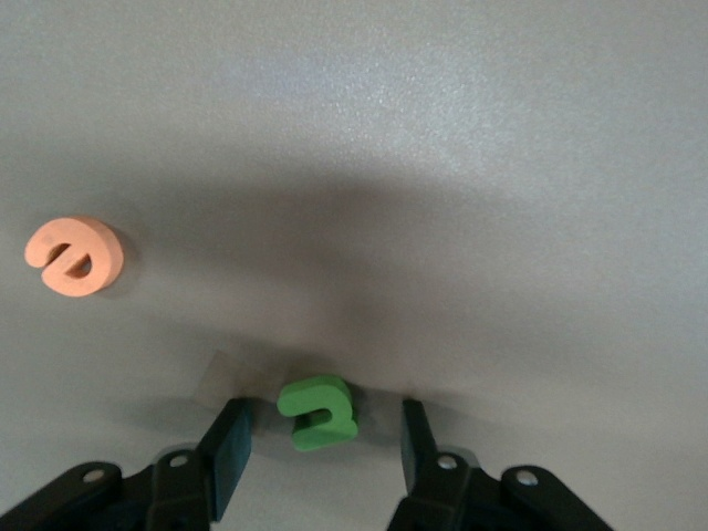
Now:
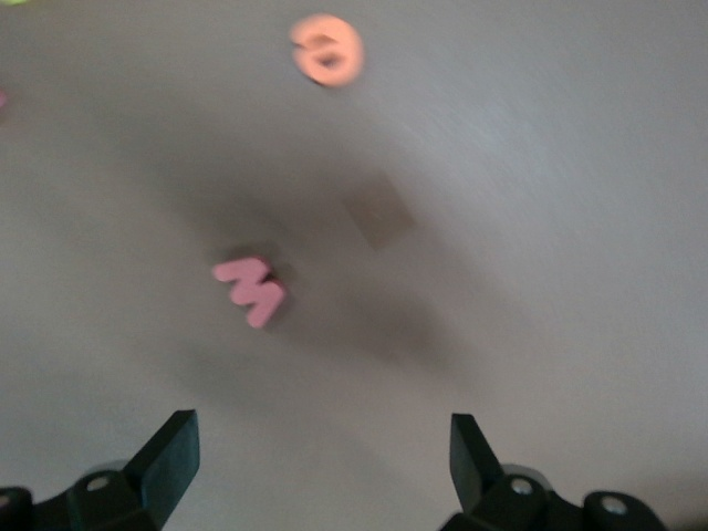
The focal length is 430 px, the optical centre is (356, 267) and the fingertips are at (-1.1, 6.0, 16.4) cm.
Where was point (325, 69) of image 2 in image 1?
[76, 279]
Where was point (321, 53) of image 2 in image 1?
[64, 267]
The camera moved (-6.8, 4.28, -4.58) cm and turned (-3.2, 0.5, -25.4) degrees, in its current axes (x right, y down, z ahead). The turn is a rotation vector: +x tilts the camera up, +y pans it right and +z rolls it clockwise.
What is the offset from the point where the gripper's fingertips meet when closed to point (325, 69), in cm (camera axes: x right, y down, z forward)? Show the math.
Same point in image 1: (76, 279)
Lens distortion: small
With the camera's turn undone = (76, 279) rotated by (3.2, -0.5, 25.4) degrees = (96, 132)
Parallax in x = 96 − 325 = -229 px
Pixels from centre = 96 − 356 = -260 px
Depth = (focal length × move right − pixels from centre × move ahead) / parallax = (430 × (-6.8) − (-260) × (-4.58)) / (-229) = (-2924 − 1190.8) / (-229) = -4114.8 / (-229) = 18.0 cm
Right of the camera = (x − centre x) × depth / focal length = (325 − 356) × 18.0 / 430 = -1.3 cm
Down from the camera = (y − centre y) × depth / focal length = (69 − 267) × 18.0 / 430 = -8.3 cm
From the fingertips = (right, down, depth) − fingertips = (-1.3, -8.3, 18.0) − (-1.1, 6.0, 16.4) = (-0.2, -14.3, 1.6) cm
Would closing now pinch that exact spot? no
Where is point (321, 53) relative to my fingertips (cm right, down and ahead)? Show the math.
Same point in image 1: (64, 267)
Lens distortion: small
With the camera's turn undone = (64, 267) rotated by (3.2, -0.5, 25.4) degrees = (90, 115)
Parallax in x = 90 − 321 = -231 px
Pixels from centre = 90 − 356 = -266 px
Depth = (focal length × move right − pixels from centre × move ahead) / parallax = (430 × (-6.8) − (-266) × (-4.58)) / (-231) = (-2924 − 1218.28) / (-231) = -4142.28 / (-231) = 17.9 cm
Right of the camera = (x − centre x) × depth / focal length = (321 − 356) × 17.9 / 430 = -1.5 cm
Down from the camera = (y − centre y) × depth / focal length = (53 − 267) × 17.9 / 430 = -8.9 cm
From the fingertips = (right, down, depth) − fingertips = (-1.5, -8.9, 17.9) − (-1.1, 6.0, 16.4) = (-0.4, -14.9, 1.5) cm
Would closing now pinch that exact spot? no
